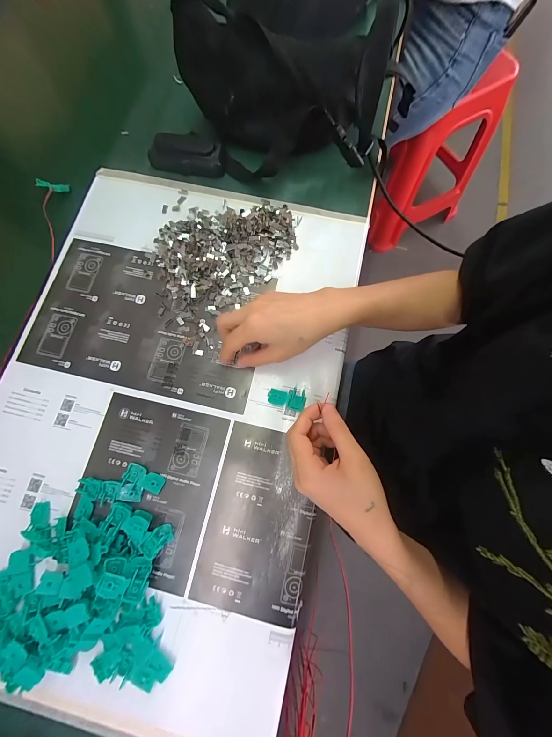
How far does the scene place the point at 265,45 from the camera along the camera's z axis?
336 mm

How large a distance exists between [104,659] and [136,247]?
1.499 ft

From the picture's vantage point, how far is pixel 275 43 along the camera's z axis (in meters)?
0.333

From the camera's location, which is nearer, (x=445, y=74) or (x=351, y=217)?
(x=351, y=217)

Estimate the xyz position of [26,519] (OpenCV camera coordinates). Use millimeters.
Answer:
(-269, 163, 307)

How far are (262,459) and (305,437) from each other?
0.274 ft

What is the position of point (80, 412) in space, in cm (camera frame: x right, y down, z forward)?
(-23.2, 5.2, 33.7)

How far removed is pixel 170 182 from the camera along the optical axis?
0.414 metres

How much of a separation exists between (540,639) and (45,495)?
435 millimetres

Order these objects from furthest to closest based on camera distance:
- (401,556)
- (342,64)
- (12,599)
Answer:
(342,64), (12,599), (401,556)

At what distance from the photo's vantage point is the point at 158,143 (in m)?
0.397

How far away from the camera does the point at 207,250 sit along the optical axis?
1.218 ft

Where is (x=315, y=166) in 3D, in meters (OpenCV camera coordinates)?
(0.058, -0.294, 0.415)

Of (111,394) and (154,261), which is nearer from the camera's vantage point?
(111,394)

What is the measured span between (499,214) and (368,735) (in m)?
1.871

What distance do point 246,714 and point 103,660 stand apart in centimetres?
15.9

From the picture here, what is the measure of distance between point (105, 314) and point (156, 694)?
0.416 metres

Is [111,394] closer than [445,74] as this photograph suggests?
Yes

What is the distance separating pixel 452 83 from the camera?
0.668m

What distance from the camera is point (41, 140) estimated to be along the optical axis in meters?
1.053

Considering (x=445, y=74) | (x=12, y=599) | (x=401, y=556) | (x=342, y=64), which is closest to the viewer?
(x=401, y=556)

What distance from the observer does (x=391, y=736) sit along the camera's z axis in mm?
798

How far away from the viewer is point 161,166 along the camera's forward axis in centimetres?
41.7
